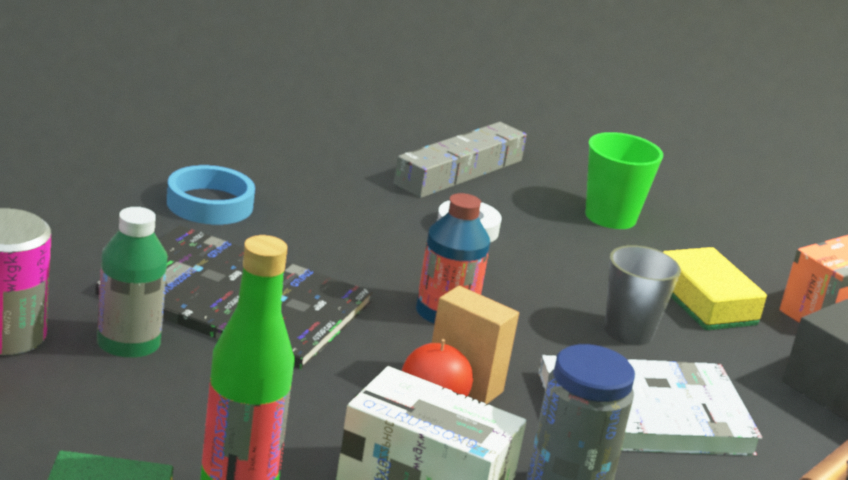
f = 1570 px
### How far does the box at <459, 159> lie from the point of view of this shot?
1.79 m

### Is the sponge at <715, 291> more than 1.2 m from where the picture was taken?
yep

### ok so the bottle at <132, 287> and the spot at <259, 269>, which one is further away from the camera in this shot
the bottle at <132, 287>

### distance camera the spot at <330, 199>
1.72 m

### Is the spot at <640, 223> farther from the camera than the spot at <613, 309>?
yep

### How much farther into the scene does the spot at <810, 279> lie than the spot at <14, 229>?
0.27 m

